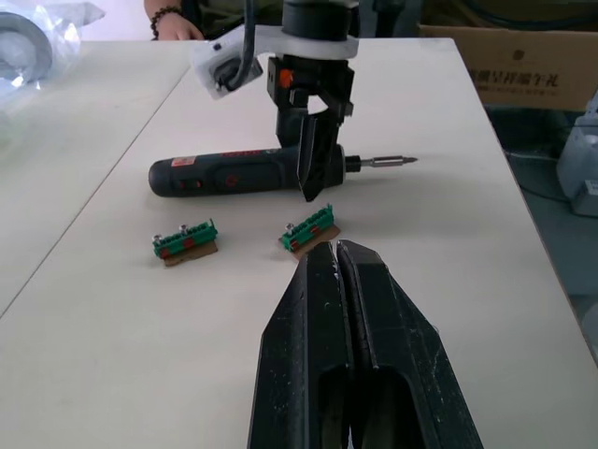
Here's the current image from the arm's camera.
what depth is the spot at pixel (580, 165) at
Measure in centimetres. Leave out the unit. 111.8
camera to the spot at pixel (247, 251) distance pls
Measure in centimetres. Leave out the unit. 28.7
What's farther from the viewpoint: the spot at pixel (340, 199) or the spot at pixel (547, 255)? spot at pixel (340, 199)
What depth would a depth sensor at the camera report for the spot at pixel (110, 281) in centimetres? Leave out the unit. 27.6
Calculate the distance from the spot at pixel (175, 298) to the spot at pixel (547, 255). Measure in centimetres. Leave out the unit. 26.7
